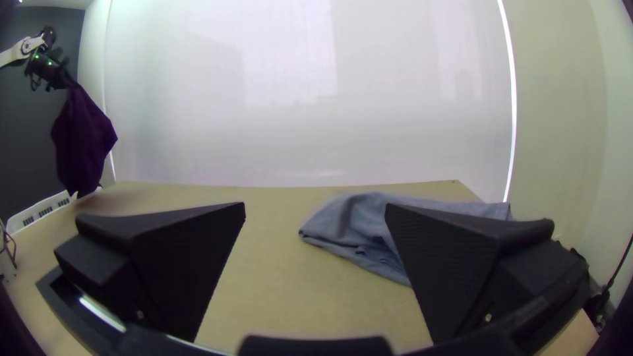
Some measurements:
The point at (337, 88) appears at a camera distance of 63.9 cm.
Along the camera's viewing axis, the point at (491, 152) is 58.8 cm out.
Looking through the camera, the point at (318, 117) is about 66.4 cm away.
